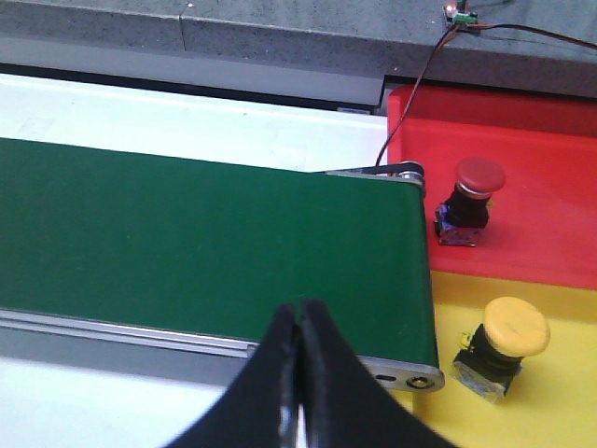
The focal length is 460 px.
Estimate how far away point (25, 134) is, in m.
0.49
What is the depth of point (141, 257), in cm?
30.4
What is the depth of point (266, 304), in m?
0.28
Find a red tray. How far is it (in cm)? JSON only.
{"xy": [539, 238], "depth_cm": 41.7}
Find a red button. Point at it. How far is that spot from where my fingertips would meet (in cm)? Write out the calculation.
Where the fingertips would meet: at (307, 339), depth: about 11.7 cm
Red button: at (479, 175), depth: about 35.7 cm
Ahead = object depth - fingertip depth = 35.7 - 11.7 = 24.0 cm
Right of the fingertips: about 14.0 cm
Down from the fingertips: about -6.2 cm
Distance = sqrt(ahead^2 + right^2 + down^2) = sqrt(24.0^2 + 14.0^2 + (-6.2)^2) = 28.5 cm
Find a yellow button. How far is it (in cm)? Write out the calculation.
Pixel: (517, 329)
Opposite edges: (484, 327), (548, 327)
Size in pixels = 548 - 484 = 64 px
Real size: about 3.7 cm
Distance = focal length * real size / size in pixels = 460 * 3.7 / 64 = 26.6 cm
